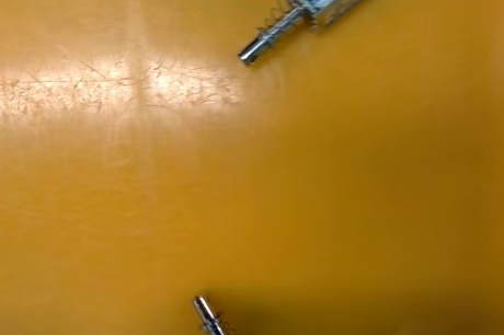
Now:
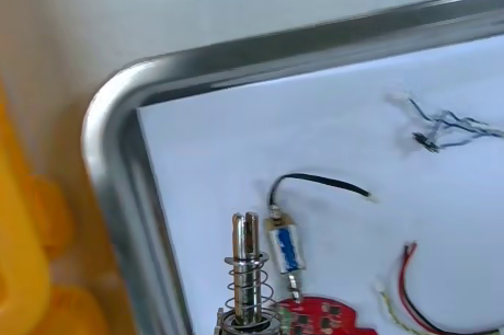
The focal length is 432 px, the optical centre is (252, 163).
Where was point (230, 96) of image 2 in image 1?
out of view
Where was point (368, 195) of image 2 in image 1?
out of view
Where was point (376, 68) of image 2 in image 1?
out of view
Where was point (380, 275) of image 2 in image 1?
out of view
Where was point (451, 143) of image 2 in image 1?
out of view
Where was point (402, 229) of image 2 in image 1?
out of view
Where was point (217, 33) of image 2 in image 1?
out of view
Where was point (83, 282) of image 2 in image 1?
out of view
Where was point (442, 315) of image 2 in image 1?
out of view
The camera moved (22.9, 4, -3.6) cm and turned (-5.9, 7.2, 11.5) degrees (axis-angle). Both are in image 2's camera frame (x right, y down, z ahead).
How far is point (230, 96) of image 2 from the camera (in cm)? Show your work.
In image 1: out of view, so can't triangulate
Depth by eye ≈ 22.0 cm
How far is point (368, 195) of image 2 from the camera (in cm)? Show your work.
In image 1: out of view, so can't triangulate
Depth by eye ≈ 24.4 cm
